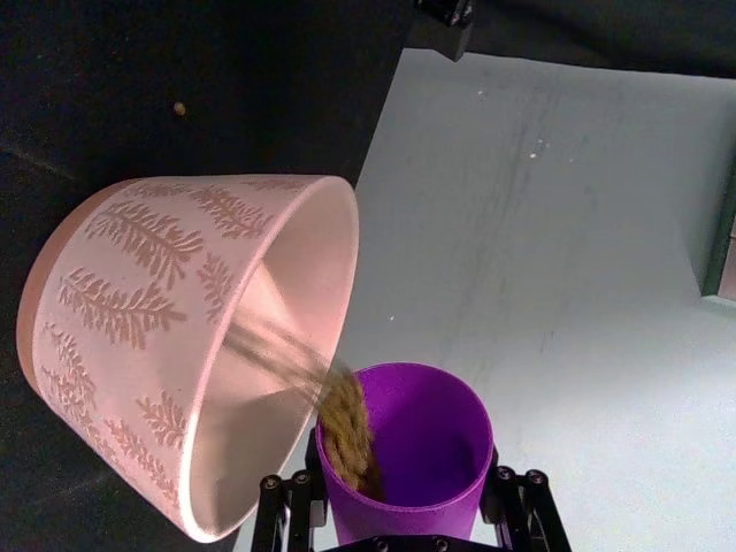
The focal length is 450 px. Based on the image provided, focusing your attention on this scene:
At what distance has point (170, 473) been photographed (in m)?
0.12

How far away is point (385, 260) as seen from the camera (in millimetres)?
741

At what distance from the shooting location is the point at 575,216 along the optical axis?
0.71 metres

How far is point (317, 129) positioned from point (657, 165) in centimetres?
62.0

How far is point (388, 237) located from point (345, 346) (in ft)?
0.63

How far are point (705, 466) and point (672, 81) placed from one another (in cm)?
58.6

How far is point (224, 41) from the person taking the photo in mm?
200

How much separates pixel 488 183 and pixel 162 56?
63.2 cm

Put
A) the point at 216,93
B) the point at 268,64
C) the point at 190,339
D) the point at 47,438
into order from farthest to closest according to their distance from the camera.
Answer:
the point at 268,64
the point at 216,93
the point at 47,438
the point at 190,339

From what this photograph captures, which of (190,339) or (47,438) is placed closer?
(190,339)

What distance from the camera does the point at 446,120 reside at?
76.0 cm

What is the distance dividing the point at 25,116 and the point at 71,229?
3.4 cm

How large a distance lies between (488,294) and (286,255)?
54.8 cm

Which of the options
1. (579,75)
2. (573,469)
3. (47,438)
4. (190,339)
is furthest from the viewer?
(579,75)

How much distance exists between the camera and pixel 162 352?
114 millimetres

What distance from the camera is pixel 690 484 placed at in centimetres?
63.4

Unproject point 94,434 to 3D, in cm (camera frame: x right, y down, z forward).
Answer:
(-8.1, 4.7, 13.3)

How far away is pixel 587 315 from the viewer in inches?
26.95

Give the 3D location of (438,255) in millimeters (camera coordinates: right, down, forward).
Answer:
(115, -33, 729)

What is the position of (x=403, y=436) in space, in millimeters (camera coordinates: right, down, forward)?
(13, 58, 164)

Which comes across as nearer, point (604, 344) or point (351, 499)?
point (351, 499)

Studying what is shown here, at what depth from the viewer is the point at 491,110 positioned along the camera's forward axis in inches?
29.55

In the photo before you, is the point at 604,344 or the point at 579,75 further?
the point at 579,75
